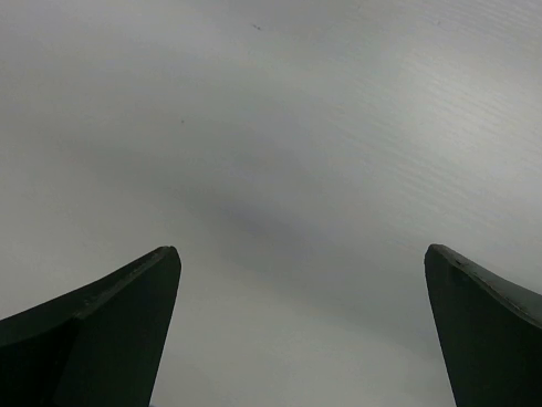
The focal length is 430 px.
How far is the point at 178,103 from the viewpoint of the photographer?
0.315 m

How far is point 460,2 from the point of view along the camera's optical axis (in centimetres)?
25.8

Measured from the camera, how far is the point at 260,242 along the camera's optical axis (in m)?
0.338

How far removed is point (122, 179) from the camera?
1.127 ft

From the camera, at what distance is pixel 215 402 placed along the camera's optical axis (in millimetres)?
400

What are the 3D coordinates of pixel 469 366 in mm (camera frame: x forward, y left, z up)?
(107, -51, -42)

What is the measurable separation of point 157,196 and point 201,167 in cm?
4.5

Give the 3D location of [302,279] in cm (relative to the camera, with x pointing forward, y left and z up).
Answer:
(34.1, -2.5, -6.0)

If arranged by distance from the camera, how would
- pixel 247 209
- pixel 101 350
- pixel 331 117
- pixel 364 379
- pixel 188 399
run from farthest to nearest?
1. pixel 188 399
2. pixel 364 379
3. pixel 247 209
4. pixel 331 117
5. pixel 101 350

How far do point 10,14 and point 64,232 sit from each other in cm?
16.9

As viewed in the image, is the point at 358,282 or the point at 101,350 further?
the point at 358,282

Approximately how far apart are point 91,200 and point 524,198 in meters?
0.327

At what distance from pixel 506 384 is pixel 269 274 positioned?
26.4 cm

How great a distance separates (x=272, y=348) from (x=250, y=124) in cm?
19.0

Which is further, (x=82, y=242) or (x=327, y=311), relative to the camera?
(x=82, y=242)

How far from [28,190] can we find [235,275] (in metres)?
0.184

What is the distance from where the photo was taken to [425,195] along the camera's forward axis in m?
0.301

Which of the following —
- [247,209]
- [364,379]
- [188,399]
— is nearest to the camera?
[247,209]

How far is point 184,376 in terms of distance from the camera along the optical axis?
1.301ft

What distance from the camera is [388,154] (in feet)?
0.973

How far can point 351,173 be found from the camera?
0.306 meters

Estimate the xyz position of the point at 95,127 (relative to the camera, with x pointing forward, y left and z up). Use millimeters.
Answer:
(334, 132, 57)

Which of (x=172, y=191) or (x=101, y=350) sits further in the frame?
(x=172, y=191)
